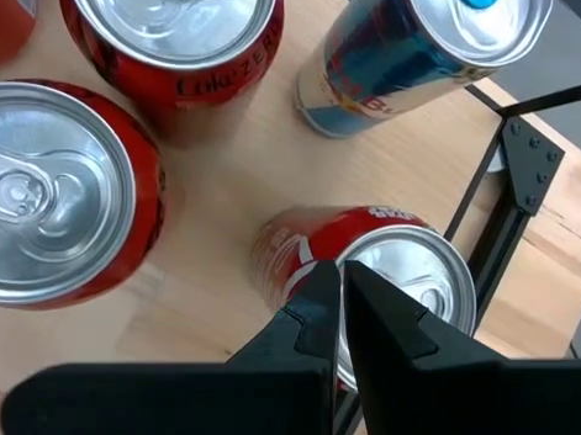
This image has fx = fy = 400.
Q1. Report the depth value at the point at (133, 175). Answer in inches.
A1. 4.2 inches

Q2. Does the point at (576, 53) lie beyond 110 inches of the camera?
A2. no

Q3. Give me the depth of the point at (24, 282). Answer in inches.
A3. 4.0 inches

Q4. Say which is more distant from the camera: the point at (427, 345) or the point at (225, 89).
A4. the point at (225, 89)

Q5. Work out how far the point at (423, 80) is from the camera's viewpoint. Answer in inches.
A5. 5.1 inches

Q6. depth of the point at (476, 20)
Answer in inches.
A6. 4.5 inches

